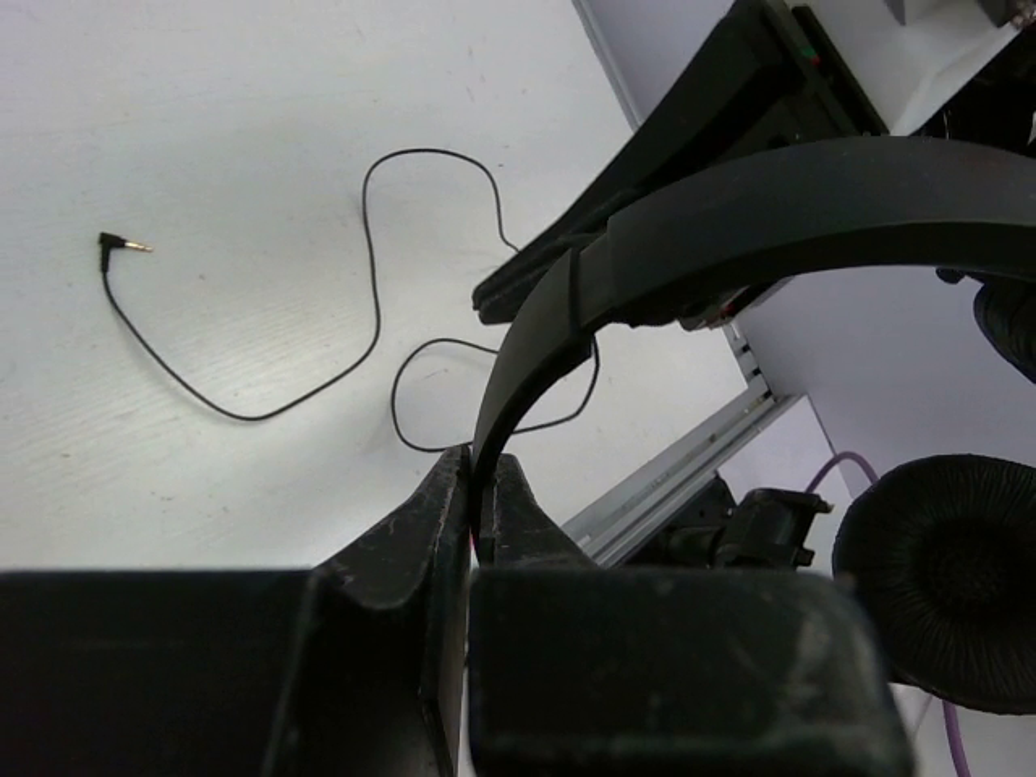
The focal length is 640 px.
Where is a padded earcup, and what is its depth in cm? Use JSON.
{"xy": [936, 543], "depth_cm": 17.3}
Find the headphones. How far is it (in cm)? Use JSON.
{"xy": [789, 211], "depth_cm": 8.2}
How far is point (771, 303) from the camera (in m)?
0.71
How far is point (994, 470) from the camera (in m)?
0.17
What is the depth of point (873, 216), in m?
0.08
